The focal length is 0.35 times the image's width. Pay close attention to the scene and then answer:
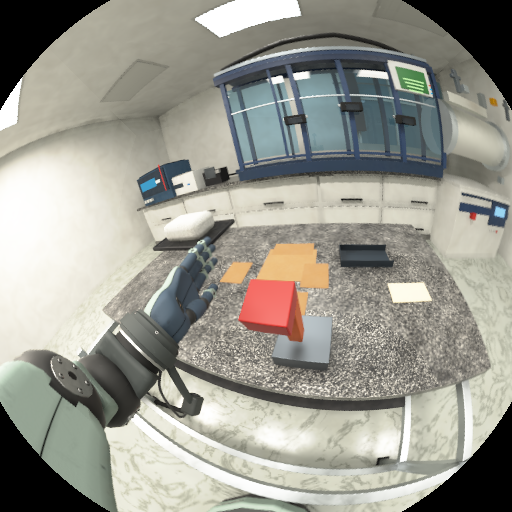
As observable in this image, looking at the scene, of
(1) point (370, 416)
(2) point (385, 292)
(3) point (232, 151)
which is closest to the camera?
(2) point (385, 292)

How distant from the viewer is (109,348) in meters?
0.097

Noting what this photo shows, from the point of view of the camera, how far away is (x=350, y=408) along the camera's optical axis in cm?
50.0

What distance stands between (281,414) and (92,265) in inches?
146.93

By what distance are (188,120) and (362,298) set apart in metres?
4.897

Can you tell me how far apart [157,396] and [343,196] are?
2.684 metres

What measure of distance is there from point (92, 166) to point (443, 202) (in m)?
5.669

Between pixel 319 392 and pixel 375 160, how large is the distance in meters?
2.029

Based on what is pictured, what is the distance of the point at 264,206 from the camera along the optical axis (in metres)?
2.334

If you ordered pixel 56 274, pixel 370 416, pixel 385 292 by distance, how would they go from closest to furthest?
1. pixel 385 292
2. pixel 370 416
3. pixel 56 274

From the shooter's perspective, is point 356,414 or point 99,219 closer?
point 356,414

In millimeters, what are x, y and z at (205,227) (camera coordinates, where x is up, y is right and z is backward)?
(188, -333, -1129)

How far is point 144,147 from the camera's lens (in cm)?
321.1

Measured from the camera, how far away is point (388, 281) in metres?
0.499

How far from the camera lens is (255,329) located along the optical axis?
0.709ft

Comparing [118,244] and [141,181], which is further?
[118,244]

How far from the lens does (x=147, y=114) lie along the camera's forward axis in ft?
9.342

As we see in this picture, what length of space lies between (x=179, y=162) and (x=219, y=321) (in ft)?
9.495

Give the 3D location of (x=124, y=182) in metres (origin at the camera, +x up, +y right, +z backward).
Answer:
(1.615, -2.889, -2.916)

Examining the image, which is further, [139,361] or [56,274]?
[56,274]

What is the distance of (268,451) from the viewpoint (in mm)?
524

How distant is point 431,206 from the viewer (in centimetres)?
144.5

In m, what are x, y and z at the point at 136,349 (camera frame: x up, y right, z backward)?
(-0.074, -0.095, -0.105)
